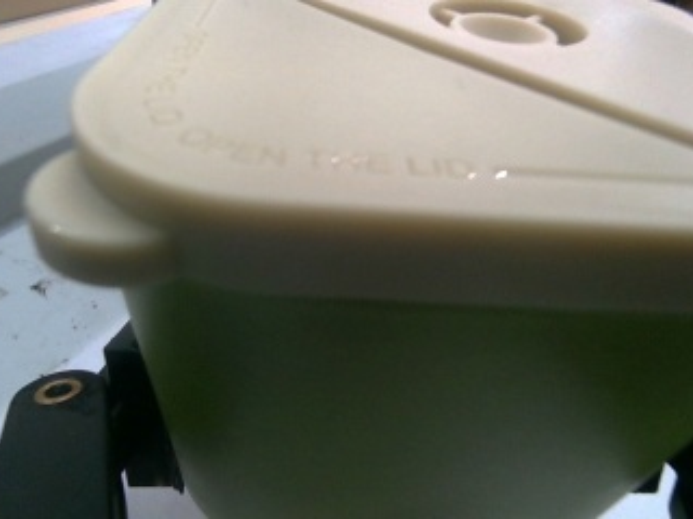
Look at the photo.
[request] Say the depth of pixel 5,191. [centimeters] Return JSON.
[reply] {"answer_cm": 21.7}
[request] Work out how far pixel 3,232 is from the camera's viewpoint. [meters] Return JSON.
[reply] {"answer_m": 0.196}
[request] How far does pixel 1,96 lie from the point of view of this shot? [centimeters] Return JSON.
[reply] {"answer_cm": 28.3}
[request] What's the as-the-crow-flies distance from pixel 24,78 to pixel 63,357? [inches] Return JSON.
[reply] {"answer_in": 9.7}
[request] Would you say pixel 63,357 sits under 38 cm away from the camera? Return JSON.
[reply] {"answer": true}
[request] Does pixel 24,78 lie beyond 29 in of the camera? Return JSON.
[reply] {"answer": false}
